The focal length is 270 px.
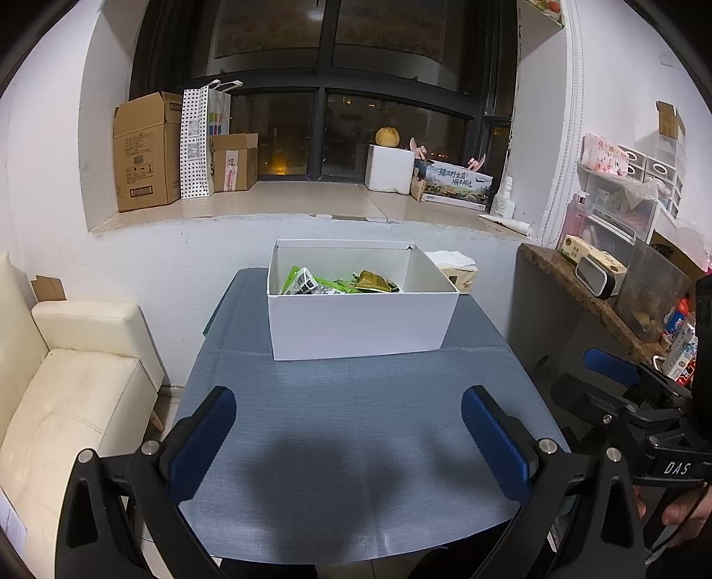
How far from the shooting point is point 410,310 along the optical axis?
1.290 ft

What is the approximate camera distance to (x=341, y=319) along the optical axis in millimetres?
379

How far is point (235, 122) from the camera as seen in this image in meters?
0.88

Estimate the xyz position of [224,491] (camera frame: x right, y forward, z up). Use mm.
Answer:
(-140, 228, -201)

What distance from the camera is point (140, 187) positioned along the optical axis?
634mm

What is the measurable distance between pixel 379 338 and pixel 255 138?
99.0cm

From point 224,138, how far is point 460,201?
2.959ft

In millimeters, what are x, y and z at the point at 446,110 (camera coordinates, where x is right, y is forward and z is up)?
(423, 925, 878)

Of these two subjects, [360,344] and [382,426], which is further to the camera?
[360,344]

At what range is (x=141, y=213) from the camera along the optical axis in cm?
63.7

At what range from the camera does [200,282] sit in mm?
678

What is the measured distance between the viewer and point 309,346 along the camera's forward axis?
1.309ft

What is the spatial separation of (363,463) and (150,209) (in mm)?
922

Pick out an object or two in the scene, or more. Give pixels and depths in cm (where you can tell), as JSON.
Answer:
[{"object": "grey-blue cloth", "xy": [351, 436], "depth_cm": 31.5}, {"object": "cream sofa", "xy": [66, 387]}, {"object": "white cardboard box", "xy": [362, 323], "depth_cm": 39.0}]

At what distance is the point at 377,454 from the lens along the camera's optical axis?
0.30m

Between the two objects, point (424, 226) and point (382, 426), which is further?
point (424, 226)

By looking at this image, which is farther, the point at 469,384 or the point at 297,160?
the point at 297,160

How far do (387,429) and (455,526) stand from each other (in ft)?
0.52
